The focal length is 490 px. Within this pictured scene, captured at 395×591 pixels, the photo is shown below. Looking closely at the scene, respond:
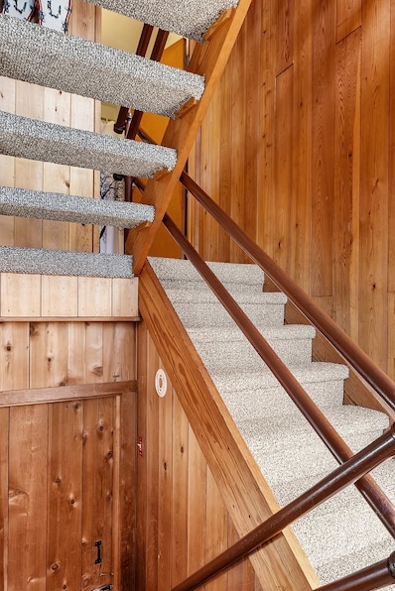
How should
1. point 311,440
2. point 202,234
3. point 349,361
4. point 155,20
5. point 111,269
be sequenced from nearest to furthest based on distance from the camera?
1. point 349,361
2. point 155,20
3. point 311,440
4. point 111,269
5. point 202,234

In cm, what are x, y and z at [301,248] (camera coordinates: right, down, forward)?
(66, -29, 310)

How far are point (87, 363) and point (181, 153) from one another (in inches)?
48.4

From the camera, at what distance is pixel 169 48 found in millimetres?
5555

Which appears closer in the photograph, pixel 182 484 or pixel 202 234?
pixel 182 484

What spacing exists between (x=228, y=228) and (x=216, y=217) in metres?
0.10

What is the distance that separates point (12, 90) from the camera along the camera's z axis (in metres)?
2.75

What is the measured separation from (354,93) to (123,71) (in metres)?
1.60

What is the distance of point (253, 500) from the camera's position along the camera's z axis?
1.56m

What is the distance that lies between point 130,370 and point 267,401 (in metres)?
0.86

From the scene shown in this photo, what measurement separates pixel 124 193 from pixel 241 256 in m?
1.18

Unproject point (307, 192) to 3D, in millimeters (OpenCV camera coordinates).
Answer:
(687, -630, 3077)

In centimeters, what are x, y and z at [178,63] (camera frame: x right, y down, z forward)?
(-19, -243, 549)

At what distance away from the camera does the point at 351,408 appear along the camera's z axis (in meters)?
2.43

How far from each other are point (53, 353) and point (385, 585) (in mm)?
1953

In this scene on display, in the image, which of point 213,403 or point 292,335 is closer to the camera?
point 213,403

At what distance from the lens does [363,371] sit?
1192 millimetres

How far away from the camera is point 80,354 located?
261cm

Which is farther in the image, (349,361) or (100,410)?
(100,410)

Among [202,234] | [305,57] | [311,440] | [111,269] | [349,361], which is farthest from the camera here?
[202,234]

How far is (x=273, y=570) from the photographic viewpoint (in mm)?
1411

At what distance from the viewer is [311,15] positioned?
3.14 m

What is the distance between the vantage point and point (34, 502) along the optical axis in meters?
2.52
